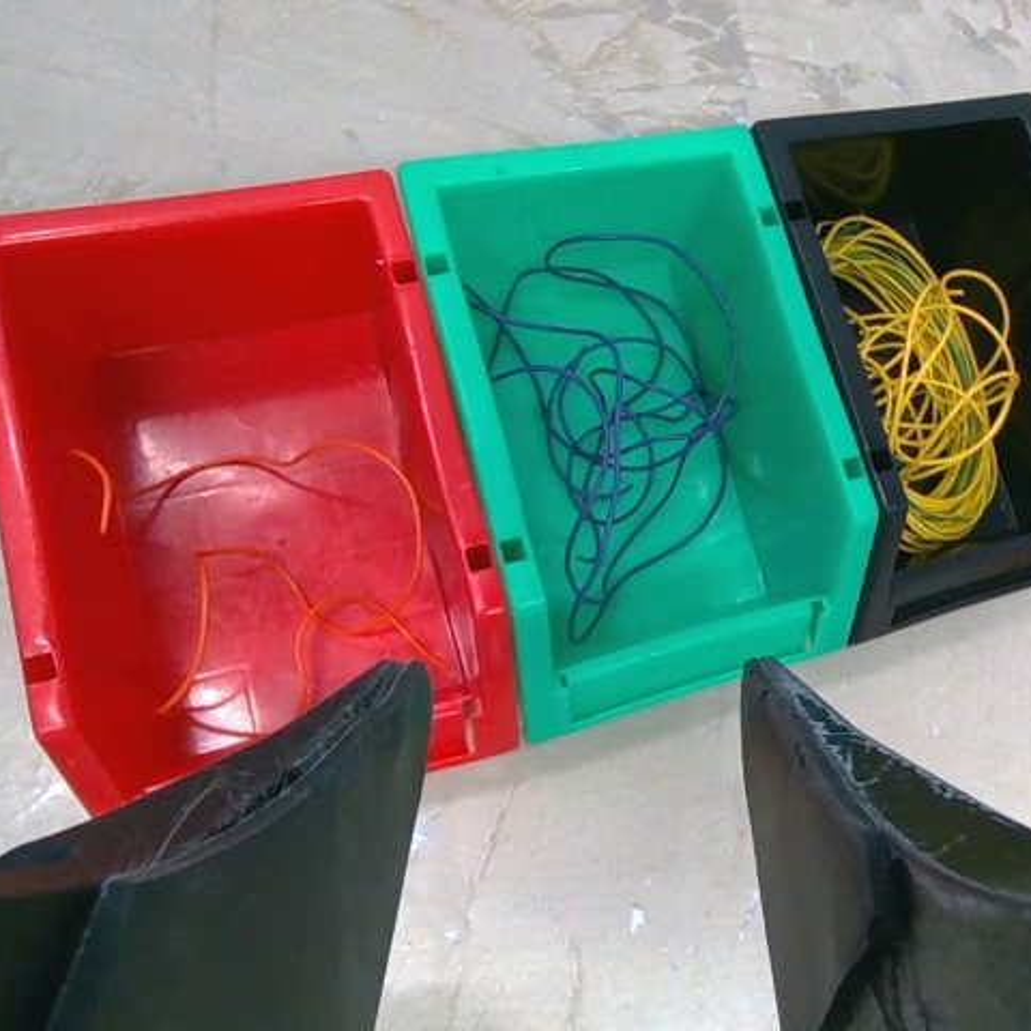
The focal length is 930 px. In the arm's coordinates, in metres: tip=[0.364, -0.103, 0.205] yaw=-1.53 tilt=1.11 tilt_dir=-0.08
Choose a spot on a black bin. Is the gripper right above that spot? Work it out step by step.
Black bin: pixel (948, 170)
Where the gripper would land: (489, 726)
Offset right in the image ≈ 0.174 m
Offset up in the image ≈ 0.221 m
Image right, in the arm's axes = (cos(yaw), sin(yaw)) = (cos(-1.53), sin(-1.53)) = (0.041, -0.999)
Image up, in the arm's axes = (-sin(yaw), cos(yaw)) = (0.999, 0.041)
Move = offset right × image right + offset up × image up = 0.174 × (0.041, -0.999) + 0.221 × (0.999, 0.041) = (0.228, -0.165) m
Goal = tip + move = (0.364, -0.103) + (0.228, -0.165) = (0.592, -0.268) m
Length of the move = √(0.228² + (-0.165)²) = 0.281 m
Lined up (within 0.02 m)? 0.281 ≥ 0.02, so no
